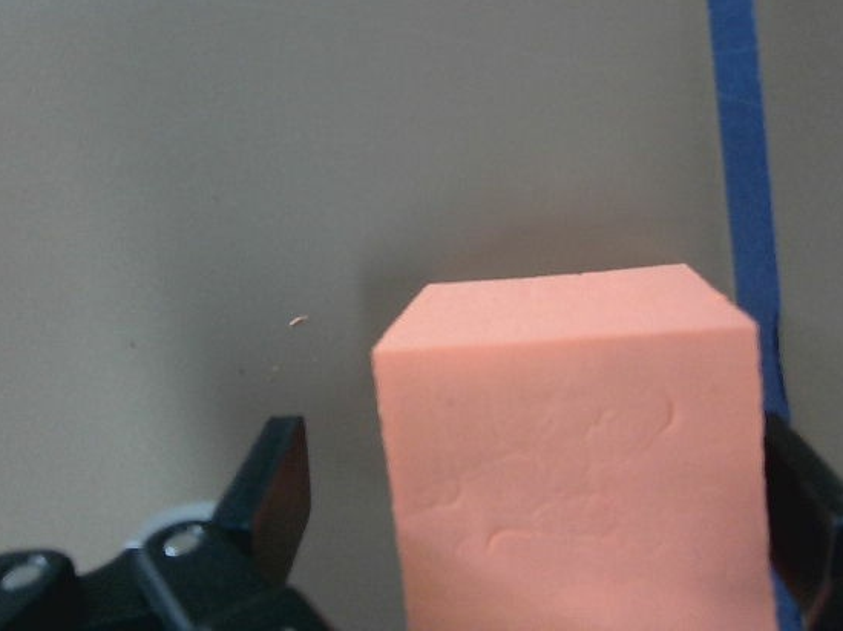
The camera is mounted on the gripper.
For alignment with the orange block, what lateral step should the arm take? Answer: Right: 6mm.
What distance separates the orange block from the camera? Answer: 115mm.
